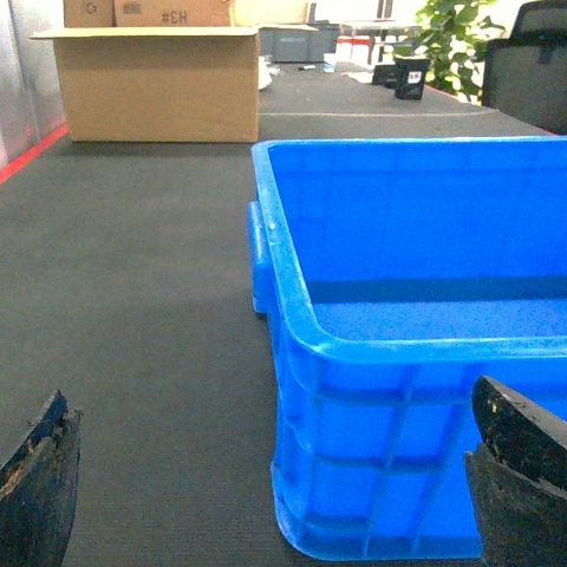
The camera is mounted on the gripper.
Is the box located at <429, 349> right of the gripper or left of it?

right

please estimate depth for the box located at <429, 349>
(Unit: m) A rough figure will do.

0.20

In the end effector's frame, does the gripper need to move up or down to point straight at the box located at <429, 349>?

down

